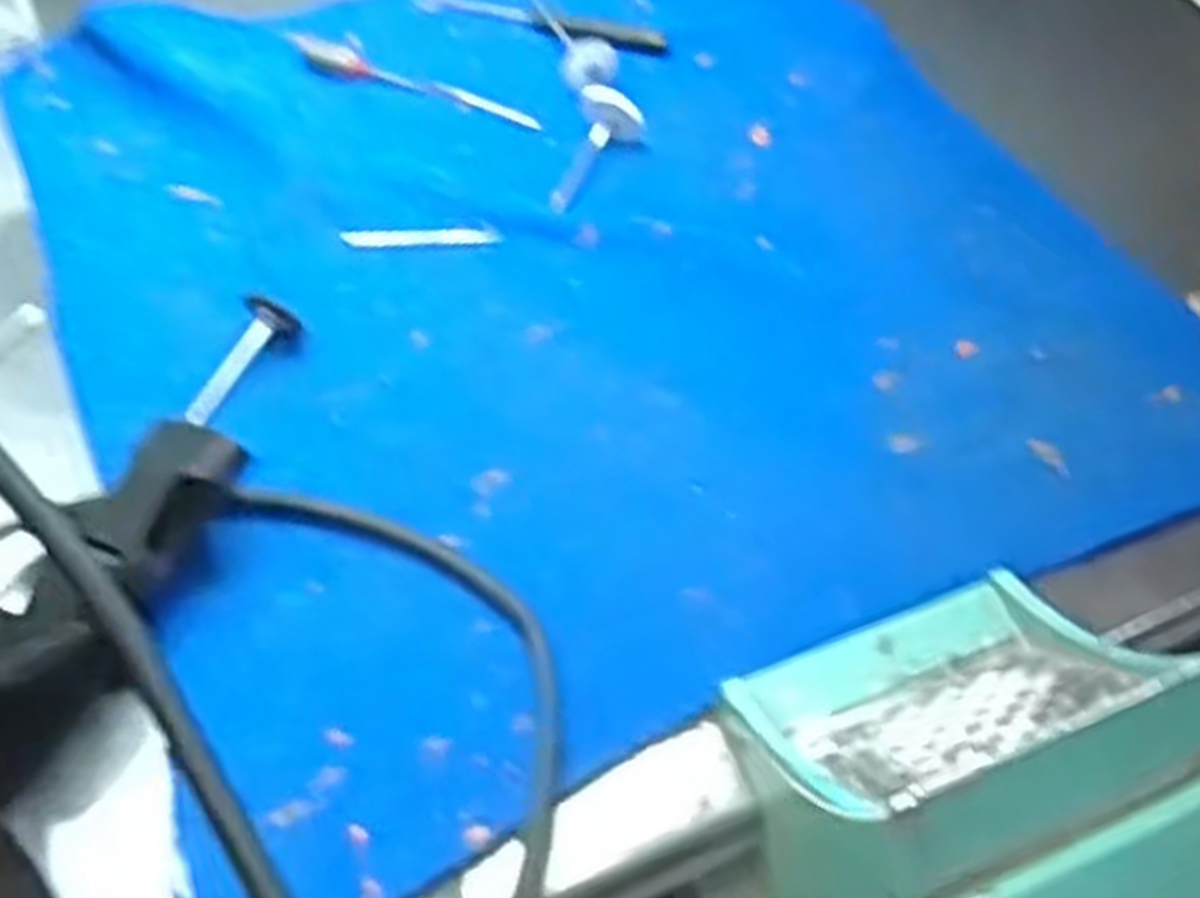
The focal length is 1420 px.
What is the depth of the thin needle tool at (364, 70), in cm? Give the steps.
Edge pixels: (300, 54), (537, 120)
True size across the view: about 7.6 cm
Size in pixels = sqrt((537 - 300)^2 + (120 - 54)^2) = 246 px
Depth = focal length * true size / size in pixels = 1420 * 7.6 / 246 = 43.9 cm
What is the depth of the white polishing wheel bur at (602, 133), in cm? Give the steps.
Edge pixels: (597, 83), (561, 213)
True size across the view: about 4.0 cm
Size in pixels = sqrt((597 - 561)^2 + (213 - 83)^2) = 135 px
Depth = focal length * true size / size in pixels = 1420 * 4.0 / 135 = 42.1 cm
